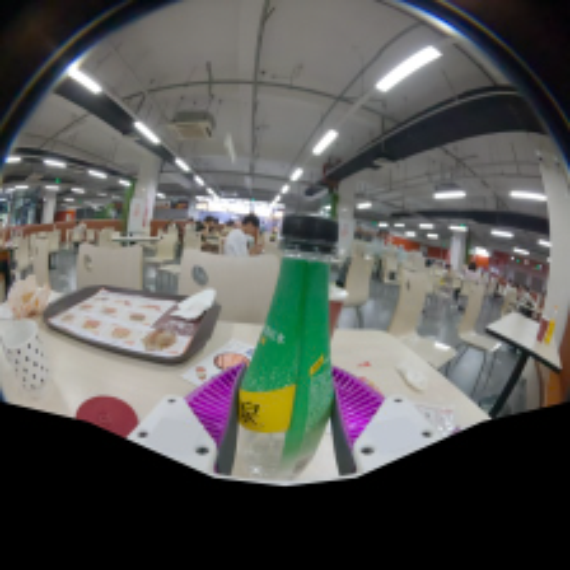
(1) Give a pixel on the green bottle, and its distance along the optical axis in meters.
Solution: 288,357, 0.10 m
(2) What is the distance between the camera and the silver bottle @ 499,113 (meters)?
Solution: not visible
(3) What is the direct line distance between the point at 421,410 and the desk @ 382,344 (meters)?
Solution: 0.23 m
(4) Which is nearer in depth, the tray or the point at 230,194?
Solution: the tray
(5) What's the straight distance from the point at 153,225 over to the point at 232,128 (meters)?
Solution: 3.62 m
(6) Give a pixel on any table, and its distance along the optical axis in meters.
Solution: 240,337, 0.41 m
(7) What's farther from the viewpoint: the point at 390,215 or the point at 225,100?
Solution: the point at 390,215
